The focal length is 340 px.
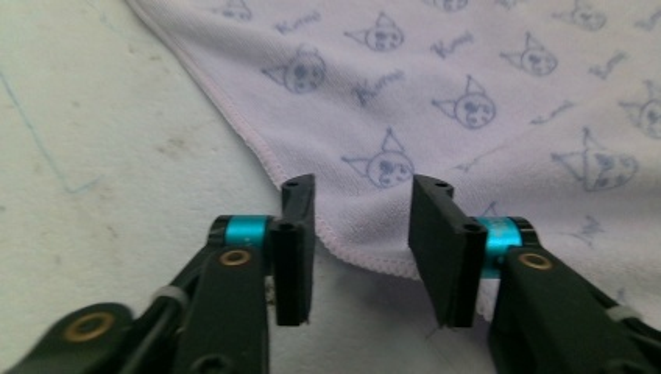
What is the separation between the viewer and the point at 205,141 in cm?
14.3

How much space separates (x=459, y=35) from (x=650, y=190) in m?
0.11

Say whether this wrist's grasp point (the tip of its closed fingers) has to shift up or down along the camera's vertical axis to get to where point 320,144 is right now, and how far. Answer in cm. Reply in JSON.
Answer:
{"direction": "up", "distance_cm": 2.6}

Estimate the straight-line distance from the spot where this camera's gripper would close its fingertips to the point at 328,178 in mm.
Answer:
19

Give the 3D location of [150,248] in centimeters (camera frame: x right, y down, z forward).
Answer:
(-6.5, 2.2, 12.1)

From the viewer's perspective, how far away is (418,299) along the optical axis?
0.12 metres

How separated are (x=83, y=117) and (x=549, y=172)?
0.19m

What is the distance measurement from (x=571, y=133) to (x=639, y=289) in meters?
0.07

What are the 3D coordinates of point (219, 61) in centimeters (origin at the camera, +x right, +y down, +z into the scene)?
(-5.4, -6.1, 16.3)

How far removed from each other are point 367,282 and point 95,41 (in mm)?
175

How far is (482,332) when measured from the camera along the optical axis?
100 mm

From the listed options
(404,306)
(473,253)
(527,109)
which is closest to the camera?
(473,253)

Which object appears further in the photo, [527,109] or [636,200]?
[527,109]

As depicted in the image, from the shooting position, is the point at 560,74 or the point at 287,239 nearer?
the point at 287,239

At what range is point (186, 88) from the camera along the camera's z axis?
0.513ft

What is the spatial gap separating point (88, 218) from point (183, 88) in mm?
69

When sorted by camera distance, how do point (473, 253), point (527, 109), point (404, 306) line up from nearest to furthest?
1. point (473, 253)
2. point (404, 306)
3. point (527, 109)

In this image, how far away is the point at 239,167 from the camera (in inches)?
5.43

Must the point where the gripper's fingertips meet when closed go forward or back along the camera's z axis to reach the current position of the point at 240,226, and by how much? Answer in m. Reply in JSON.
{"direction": "back", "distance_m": 0.032}

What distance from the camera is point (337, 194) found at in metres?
0.12

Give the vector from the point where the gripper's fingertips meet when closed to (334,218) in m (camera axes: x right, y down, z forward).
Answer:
(-0.008, 0.003, -0.003)

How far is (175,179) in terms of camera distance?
13.4 cm

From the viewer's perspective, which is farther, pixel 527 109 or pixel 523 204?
pixel 527 109

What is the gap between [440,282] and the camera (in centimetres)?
8.1

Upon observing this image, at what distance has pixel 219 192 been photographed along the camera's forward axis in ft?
0.43

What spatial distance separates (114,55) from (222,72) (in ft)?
0.18

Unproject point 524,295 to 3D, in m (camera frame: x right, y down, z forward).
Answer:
(0.036, 0.020, 0.062)
